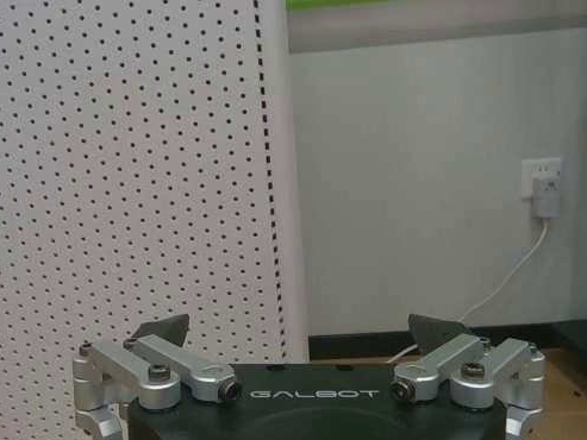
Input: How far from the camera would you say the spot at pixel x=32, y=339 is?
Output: 20.8 in
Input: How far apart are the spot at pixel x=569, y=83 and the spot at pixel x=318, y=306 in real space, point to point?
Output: 27.9 in
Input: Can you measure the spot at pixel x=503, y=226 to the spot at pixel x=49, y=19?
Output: 37.0 in
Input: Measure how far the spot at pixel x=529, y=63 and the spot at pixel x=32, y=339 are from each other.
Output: 39.6 in
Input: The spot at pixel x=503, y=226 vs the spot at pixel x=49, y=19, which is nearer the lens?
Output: the spot at pixel x=49, y=19
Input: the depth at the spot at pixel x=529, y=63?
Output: 37.9 in
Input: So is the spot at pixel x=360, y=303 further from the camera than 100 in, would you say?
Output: no
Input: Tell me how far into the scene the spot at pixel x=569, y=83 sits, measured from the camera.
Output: 38.3 in
